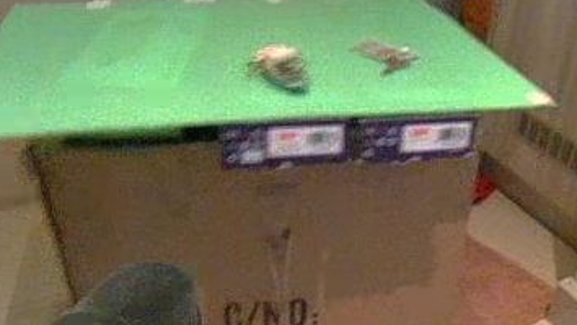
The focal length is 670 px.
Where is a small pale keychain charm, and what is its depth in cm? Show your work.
Position in the image: (279, 64)
Endpoints: (258, 52), (309, 78)
Span in pixels = sqrt((309 - 258)^2 + (78 - 52)^2) = 57 px
Actual span ≈ 6.3 cm
Distance from the camera = focal length * actual span / span in pixels = 670 * 6.3 / 57 = 74.1 cm
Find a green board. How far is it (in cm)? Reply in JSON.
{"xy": [155, 64], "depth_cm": 73.8}
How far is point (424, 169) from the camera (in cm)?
77.5
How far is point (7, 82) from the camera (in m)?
0.683
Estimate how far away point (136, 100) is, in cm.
65.1
